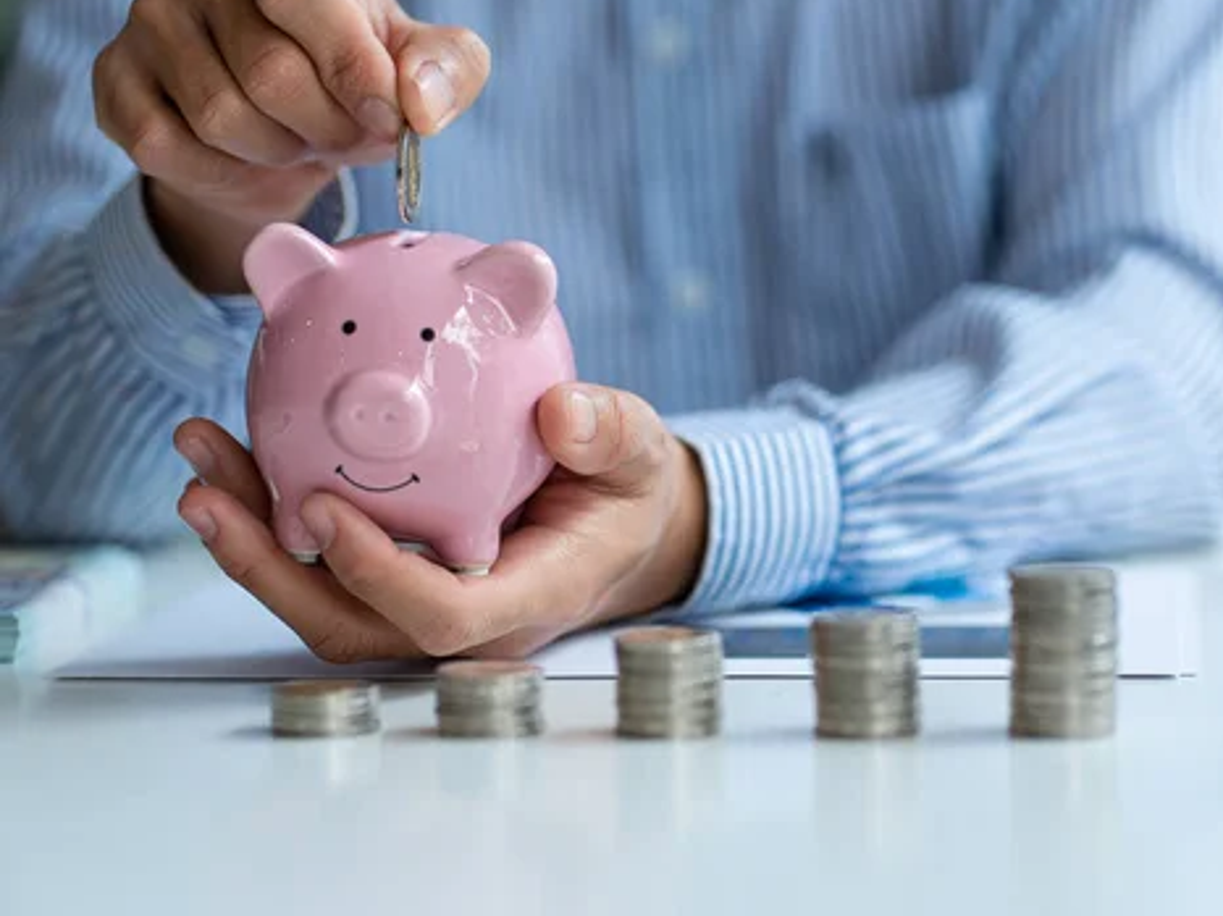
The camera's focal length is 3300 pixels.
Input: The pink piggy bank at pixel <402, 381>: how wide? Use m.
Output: 0.082
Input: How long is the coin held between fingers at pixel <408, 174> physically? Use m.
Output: 0.023
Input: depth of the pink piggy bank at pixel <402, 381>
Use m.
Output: 0.746
